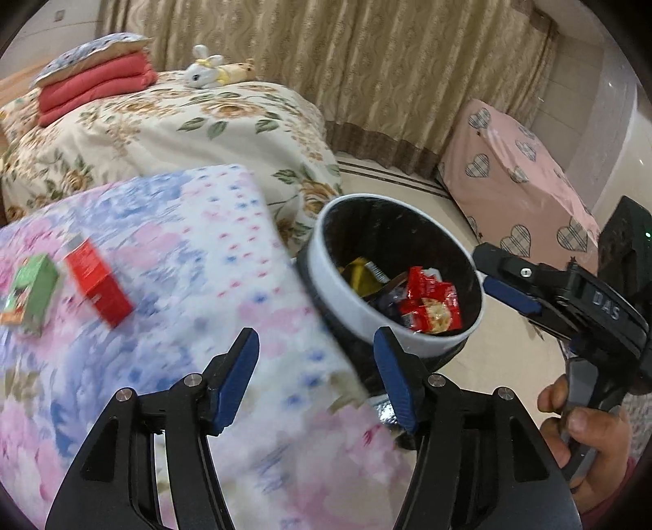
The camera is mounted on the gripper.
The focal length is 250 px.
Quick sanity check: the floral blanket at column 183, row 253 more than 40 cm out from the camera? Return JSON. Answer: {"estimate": false}
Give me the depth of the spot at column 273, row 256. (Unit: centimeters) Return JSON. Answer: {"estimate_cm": 24.5}
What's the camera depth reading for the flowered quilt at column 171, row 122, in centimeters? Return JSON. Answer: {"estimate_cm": 51.1}
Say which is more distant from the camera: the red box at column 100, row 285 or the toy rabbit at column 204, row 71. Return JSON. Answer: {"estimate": "toy rabbit"}
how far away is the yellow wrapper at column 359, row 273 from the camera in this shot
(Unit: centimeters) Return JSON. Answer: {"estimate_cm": 19.7}
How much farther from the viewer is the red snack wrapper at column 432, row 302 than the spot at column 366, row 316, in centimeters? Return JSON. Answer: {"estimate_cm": 7.0}
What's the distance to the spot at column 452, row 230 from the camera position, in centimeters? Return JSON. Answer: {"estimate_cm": 138.4}
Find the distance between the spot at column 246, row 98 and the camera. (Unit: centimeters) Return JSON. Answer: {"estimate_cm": 61.2}
